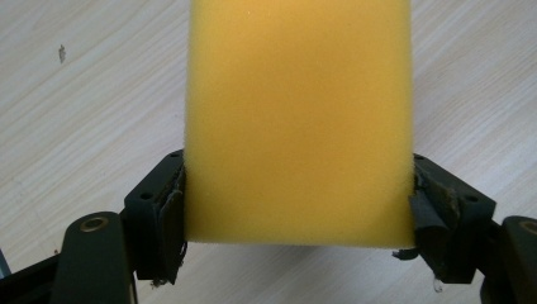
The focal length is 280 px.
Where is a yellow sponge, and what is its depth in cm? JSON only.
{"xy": [299, 139], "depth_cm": 8.0}
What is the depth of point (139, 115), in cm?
19.6
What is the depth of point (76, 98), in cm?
20.6
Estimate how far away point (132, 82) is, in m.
0.203
